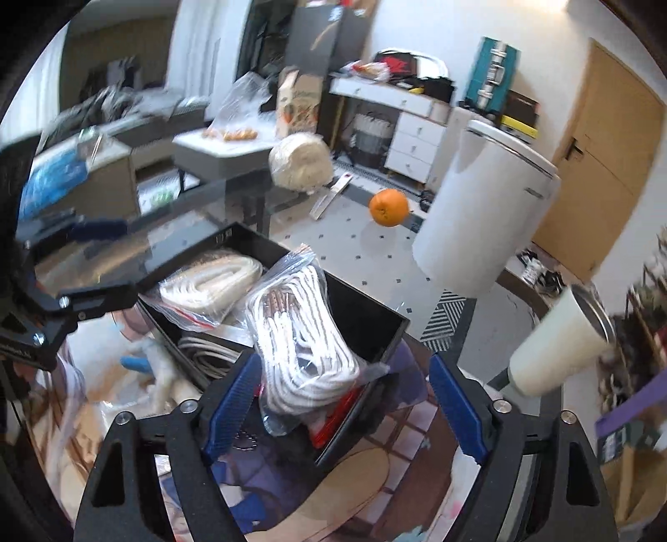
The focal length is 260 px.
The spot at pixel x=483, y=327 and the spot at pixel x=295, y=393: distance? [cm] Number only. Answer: 27
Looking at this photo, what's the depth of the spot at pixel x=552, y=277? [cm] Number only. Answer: 127
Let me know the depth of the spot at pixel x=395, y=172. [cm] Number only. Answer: 186
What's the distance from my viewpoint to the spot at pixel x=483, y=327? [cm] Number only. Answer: 30
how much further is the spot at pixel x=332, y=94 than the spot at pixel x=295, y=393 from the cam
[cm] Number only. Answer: 159
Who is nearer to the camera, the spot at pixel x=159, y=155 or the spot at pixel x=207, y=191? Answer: spot at pixel x=207, y=191
